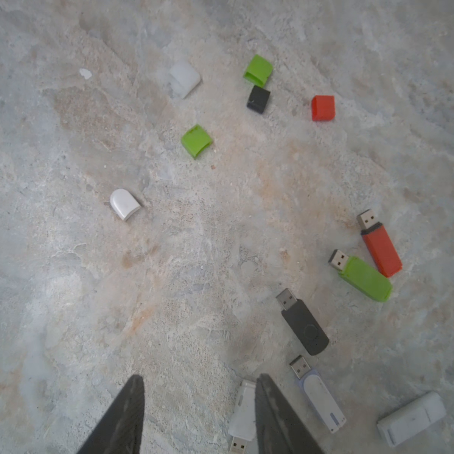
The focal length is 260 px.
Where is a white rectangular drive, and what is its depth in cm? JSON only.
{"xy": [411, 419], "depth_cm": 20.9}
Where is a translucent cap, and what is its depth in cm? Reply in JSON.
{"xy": [184, 78], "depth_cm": 20.8}
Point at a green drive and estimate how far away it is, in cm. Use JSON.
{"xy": [364, 276], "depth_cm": 20.9}
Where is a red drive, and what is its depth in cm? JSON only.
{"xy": [382, 245], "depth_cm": 21.3}
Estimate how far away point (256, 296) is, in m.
0.207
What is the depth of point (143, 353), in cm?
19.5
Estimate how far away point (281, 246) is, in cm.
21.2
